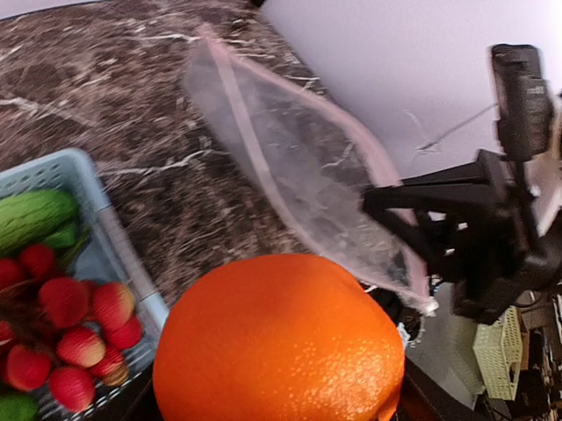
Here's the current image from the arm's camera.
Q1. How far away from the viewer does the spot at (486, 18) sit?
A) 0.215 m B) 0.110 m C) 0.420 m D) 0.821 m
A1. C

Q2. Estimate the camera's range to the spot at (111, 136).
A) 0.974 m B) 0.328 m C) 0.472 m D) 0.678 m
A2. B

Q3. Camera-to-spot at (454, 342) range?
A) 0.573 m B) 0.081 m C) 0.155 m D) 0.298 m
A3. A

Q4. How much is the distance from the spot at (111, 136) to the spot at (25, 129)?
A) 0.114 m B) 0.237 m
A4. A

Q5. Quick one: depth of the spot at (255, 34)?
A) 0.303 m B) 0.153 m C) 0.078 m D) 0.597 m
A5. D

